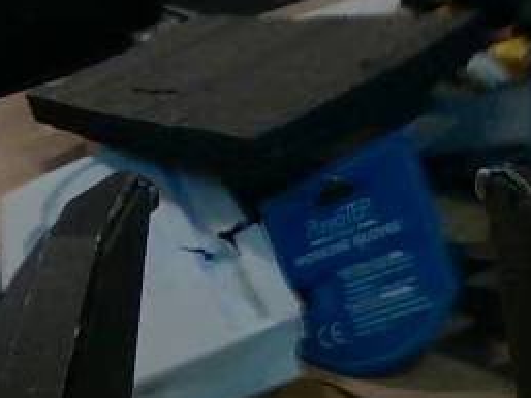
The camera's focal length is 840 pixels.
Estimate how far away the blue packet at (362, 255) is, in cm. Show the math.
Physical size ≈ 8.7 cm
Edge pixels: (334, 161), (396, 369)
Size in pixels = sqrt((396 - 334)^2 + (369 - 161)^2) = 217 px
Depth = focal length * physical size / size in pixels = 840 * 8.7 / 217 = 33.7 cm
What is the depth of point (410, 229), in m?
0.333
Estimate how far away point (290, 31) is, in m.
0.509
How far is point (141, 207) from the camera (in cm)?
9.8
